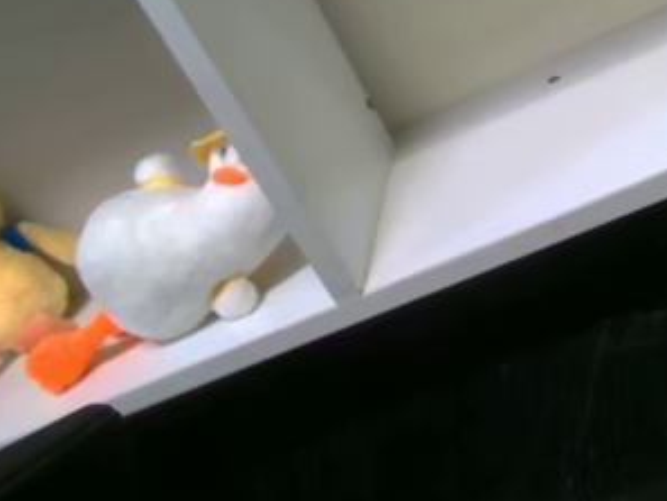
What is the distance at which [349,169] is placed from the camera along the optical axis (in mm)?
397

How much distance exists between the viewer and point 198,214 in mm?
378

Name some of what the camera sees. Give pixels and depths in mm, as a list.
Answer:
- divider [216,37]: 316 mm

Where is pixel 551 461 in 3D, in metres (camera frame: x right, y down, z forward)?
(0.097, 0.094, 0.322)

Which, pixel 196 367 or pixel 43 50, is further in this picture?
pixel 43 50

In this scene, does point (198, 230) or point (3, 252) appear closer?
point (198, 230)

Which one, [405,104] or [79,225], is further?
[79,225]

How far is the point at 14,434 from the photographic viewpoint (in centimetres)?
41.9

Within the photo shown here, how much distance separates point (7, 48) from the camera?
0.489m

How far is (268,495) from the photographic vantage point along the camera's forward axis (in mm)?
415

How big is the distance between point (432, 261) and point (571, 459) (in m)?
0.107

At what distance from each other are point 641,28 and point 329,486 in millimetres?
331

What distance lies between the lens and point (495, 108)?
1.493 ft

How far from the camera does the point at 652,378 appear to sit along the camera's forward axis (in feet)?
1.058

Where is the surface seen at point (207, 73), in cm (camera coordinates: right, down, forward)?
(-4.8, -7.1, 30.3)

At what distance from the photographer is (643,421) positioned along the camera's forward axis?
0.307m

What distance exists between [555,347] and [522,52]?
8.33 inches

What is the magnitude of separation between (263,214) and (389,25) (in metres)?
0.185
